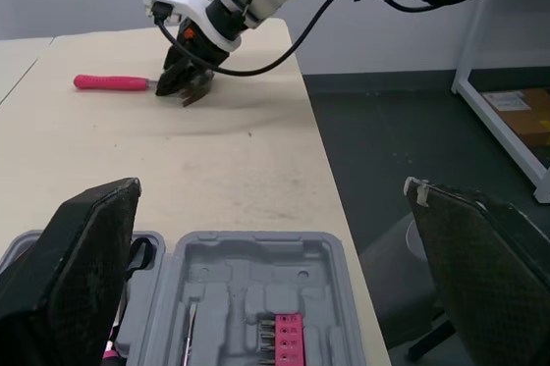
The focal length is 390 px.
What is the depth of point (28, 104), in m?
0.487
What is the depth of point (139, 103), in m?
0.462
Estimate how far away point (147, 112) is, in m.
0.446
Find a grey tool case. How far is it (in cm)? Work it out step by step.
Location: (243, 277)
Edges: (126, 309), (355, 309)
Apparent size = 355 - 126 = 229 px
Physical size ≈ 14.4 cm
Depth = focal length × physical size / apparent size = 390 × 14.4 / 229 = 24.5 cm
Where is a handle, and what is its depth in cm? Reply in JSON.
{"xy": [85, 82], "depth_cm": 49.1}
